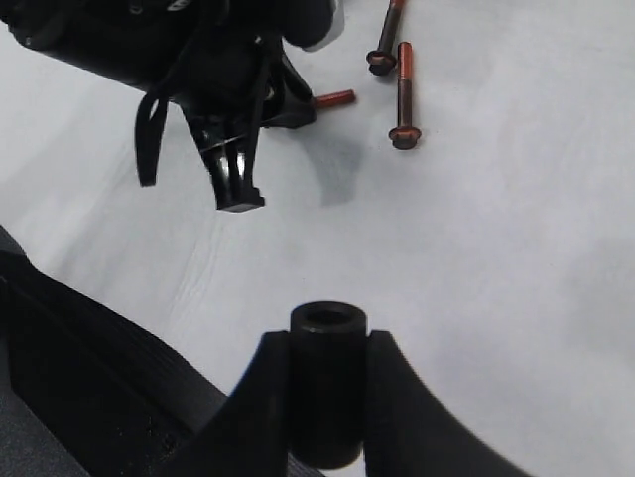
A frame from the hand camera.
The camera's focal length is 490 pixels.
Q: Which is the closer of the two, the held bolt at (332, 97) or the black sleeve at (327, 389)?
A. the black sleeve B. the held bolt
A: A
Q: Give me the range from the camera to the surface at (181, 204).
A. 0.34 metres B. 0.21 metres C. 0.13 metres D. 0.08 metres
A: A
Q: Which of the surface at (92, 232) and the surface at (484, 279) is the camera farther from?
A. the surface at (92, 232) B. the surface at (484, 279)
A: A
Q: Checking: how far is the surface at (501, 192) from my camera right now?
A. 0.27 metres B. 0.18 metres C. 0.12 metres D. 0.40 metres
A: A
